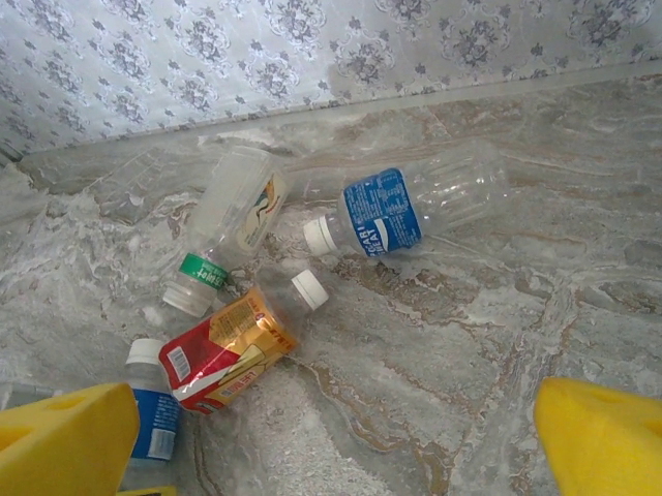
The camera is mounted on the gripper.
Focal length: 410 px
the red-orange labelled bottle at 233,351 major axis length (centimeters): 13.0
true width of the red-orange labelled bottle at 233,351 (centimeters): 5.6
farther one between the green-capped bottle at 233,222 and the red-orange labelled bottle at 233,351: green-capped bottle
